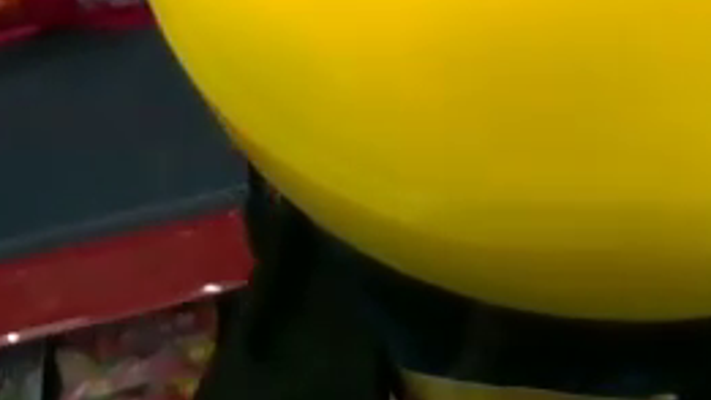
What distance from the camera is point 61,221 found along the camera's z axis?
43.2 cm

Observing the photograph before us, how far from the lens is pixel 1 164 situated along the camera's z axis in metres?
0.470

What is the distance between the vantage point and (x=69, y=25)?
1.783ft

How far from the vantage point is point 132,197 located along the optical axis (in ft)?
1.438
